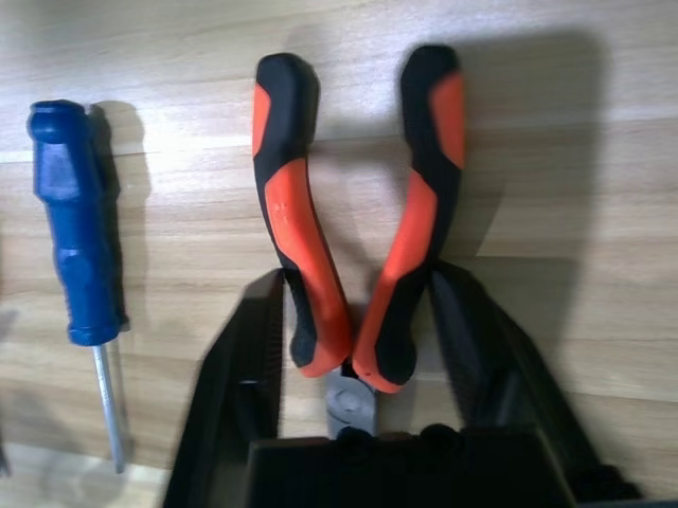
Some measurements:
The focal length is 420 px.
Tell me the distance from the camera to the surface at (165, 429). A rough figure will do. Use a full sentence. Measured from the camera, the surface at (165, 429) is 18 cm away.
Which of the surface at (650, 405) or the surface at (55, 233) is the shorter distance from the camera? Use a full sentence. Of the surface at (650, 405) and the surface at (55, 233), the one in front from the camera's view is the surface at (650, 405).
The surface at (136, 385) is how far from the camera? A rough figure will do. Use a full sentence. Measured from the camera, the surface at (136, 385) is 17 cm away.
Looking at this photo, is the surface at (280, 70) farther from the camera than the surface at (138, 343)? no
